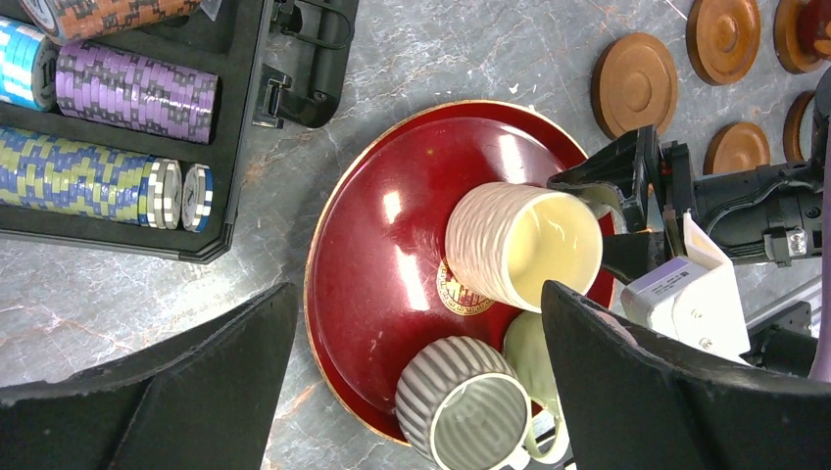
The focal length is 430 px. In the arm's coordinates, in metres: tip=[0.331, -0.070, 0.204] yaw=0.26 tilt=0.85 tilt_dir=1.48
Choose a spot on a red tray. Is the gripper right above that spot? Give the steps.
Red tray: pixel (388, 303)
Spot straight below the gripper: (327, 237)
Offset right in the image ≈ 0.051 m
Offset up in the image ≈ -0.058 m
Image right, in the arm's axes = (cos(yaw), sin(yaw)) = (cos(0.26), sin(0.26)) = (0.966, 0.257)
Image up, in the arm's axes = (-sin(yaw), cos(yaw)) = (-0.257, 0.966)
Move = offset right · image right + offset up · image up = 0.051 · (0.966, 0.257) + (-0.058) · (-0.257, 0.966) = (0.064, -0.043) m
Goal = tip + move = (0.331, -0.070) + (0.064, -0.043) = (0.395, -0.113) m
Distance to move = √(0.064² + (-0.043)²) = 0.077 m
Lined up (within 0.02 m)? 0.077 ≥ 0.02, so no
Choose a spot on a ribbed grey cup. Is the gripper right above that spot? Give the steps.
Ribbed grey cup: pixel (463, 403)
Spot straight below the gripper: (327, 237)
Offset right in the image ≈ 0.108 m
Offset up in the image ≈ -0.146 m
Image right, in the arm's axes = (cos(yaw), sin(yaw)) = (cos(0.26), sin(0.26)) = (0.966, 0.257)
Image up, in the arm's axes = (-sin(yaw), cos(yaw)) = (-0.257, 0.966)
Move = offset right · image right + offset up · image up = 0.108 · (0.966, 0.257) + (-0.146) · (-0.257, 0.966) = (0.142, -0.113) m
Goal = tip + move = (0.331, -0.070) + (0.142, -0.113) = (0.473, -0.183) m
Distance to move = √(0.142² + (-0.113)²) = 0.181 m
Lined up (within 0.02 m)? 0.181 ≥ 0.02, so no
